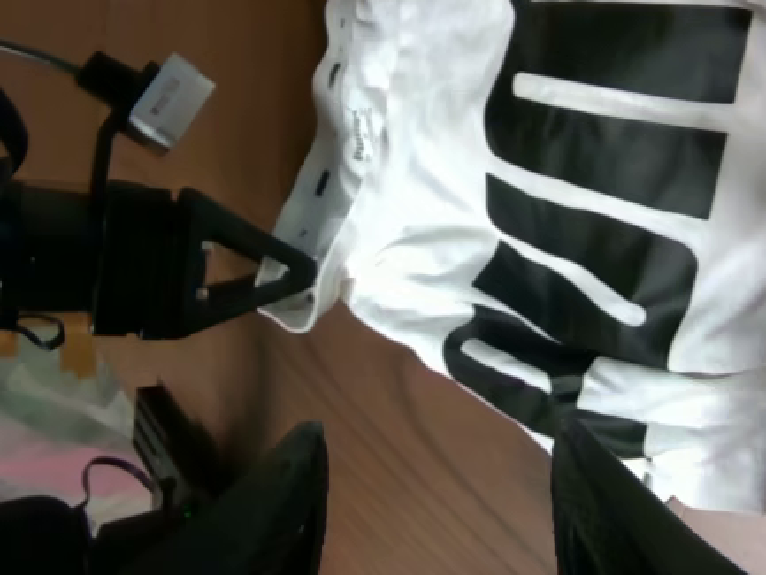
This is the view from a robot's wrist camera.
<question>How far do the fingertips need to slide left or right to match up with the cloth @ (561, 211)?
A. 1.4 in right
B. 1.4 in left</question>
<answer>A. 1.4 in right</answer>
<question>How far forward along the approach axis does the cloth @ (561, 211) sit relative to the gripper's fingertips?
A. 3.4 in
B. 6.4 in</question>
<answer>A. 3.4 in</answer>
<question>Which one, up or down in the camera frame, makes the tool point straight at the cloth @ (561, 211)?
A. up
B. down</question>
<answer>A. up</answer>
